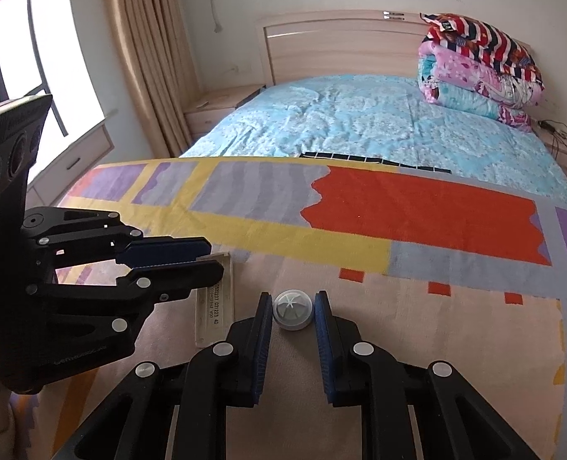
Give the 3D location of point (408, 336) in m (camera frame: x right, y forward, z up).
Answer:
(0.061, 0.108, -0.052)

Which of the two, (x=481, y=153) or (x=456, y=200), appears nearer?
(x=456, y=200)

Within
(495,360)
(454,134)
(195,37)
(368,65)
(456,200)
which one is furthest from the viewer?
(195,37)

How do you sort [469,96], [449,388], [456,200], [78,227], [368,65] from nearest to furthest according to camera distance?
[449,388], [78,227], [456,200], [469,96], [368,65]

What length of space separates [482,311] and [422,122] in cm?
95.3

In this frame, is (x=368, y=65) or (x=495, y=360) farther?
(x=368, y=65)

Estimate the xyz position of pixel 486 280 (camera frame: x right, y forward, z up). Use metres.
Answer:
(0.119, 0.114, -0.029)

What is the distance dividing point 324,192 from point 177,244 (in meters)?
0.109

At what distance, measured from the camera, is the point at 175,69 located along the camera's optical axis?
4.715 feet

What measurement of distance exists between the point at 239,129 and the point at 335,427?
1.076 metres

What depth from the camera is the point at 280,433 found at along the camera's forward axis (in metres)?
0.089

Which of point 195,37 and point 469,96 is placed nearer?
point 469,96

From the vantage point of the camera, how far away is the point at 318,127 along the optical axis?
0.870 meters

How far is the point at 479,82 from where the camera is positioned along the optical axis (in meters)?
0.757

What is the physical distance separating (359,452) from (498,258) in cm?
13.9

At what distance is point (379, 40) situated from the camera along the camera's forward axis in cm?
115.2

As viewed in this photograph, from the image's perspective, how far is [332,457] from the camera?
0.253 feet

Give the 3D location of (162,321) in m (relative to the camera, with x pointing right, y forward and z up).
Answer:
(-0.077, 0.140, -0.056)

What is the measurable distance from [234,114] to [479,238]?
4.256 ft

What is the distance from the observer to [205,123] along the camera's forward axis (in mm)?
1583

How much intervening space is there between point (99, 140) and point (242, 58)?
3.731 feet

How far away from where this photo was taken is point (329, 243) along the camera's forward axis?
0.514ft

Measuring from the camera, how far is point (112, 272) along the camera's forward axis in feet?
0.586
